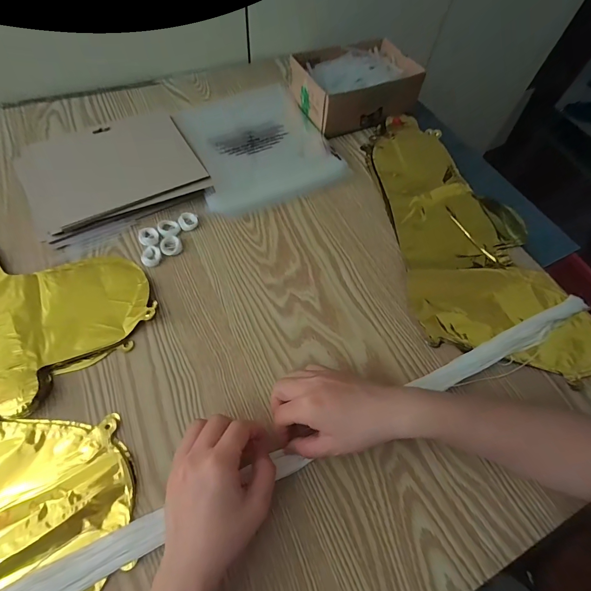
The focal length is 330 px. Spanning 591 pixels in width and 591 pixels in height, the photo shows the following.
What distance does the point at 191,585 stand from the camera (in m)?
0.21

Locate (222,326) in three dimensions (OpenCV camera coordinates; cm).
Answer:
(-8.2, 3.5, 37.1)

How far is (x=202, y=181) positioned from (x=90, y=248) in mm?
168

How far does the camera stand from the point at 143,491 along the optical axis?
0.29 m

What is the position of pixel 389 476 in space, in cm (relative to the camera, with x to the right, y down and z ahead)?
(8.8, 16.8, 30.8)

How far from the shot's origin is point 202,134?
0.51m

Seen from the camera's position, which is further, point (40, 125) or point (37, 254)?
point (40, 125)

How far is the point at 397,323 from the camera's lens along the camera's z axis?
386 mm

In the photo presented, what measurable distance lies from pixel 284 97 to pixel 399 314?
42.6 centimetres

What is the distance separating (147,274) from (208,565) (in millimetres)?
297

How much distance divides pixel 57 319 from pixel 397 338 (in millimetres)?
375

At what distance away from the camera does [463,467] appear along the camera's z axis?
0.32m

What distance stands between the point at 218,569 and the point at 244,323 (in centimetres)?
21.6

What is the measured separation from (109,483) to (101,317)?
0.548 ft

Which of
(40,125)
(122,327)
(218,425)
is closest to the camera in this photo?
(218,425)

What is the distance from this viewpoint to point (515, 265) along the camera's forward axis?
43.8 centimetres

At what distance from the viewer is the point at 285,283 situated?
40.3 centimetres

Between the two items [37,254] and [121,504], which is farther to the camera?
[37,254]

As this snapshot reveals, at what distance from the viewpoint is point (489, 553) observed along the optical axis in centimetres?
28.4

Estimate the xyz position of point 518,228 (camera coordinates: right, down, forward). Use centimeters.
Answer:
(32.6, -9.7, 48.2)

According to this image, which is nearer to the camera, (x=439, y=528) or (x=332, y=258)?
(x=439, y=528)

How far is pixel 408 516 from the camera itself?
0.29 meters

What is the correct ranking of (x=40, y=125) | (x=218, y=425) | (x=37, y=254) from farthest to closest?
(x=40, y=125), (x=37, y=254), (x=218, y=425)
